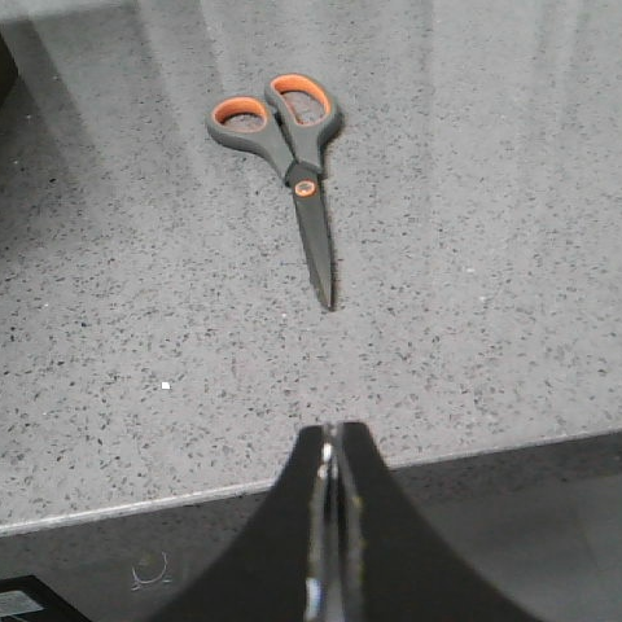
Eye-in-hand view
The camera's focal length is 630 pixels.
To line the gripper up with the scissors near (290, 156), it needs to move 2.0 cm to the left.
The approach-axis offset between the TCP and the scissors near (290, 156) is 26.1 cm.
